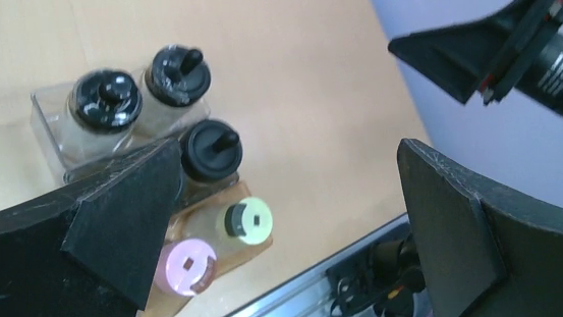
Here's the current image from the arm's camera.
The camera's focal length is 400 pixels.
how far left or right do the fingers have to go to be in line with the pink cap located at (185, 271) Should be 0.095 m left.
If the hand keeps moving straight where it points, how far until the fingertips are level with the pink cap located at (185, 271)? Roughly 0.019 m ahead of the tips.
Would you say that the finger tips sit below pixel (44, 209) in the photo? No.
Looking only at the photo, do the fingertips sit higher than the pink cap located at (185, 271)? Yes.
